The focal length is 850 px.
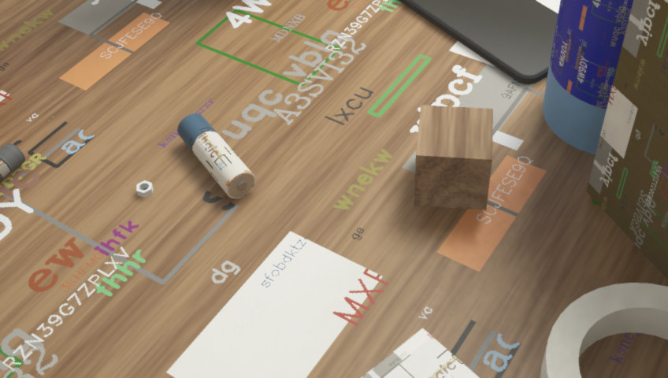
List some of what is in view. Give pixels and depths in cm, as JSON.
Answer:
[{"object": "battery", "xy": [216, 156], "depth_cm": 54.9}, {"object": "nut", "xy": [144, 186], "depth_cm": 55.9}, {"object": "cube", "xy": [454, 157], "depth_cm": 50.3}]

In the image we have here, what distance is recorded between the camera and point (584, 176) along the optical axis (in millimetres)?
548

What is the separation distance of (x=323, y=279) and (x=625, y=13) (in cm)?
23.0

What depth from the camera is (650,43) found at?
0.432 m

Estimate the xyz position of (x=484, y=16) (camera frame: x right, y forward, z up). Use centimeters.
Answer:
(11.6, 65.5, 13.2)

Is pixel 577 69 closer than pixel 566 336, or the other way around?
pixel 566 336

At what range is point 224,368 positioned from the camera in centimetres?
46.6

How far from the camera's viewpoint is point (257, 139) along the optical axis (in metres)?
0.587

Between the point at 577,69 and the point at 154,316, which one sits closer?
the point at 154,316

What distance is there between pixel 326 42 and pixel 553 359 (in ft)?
1.061

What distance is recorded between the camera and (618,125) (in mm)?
482

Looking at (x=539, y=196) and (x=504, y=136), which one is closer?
(x=539, y=196)

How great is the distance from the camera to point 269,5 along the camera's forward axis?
694mm

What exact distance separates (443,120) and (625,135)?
0.352ft

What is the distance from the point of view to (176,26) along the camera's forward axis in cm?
68.1

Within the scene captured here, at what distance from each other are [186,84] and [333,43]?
0.384ft

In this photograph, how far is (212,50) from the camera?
65.7 cm

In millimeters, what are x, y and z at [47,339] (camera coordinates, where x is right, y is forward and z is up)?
(-163, 484, -86)
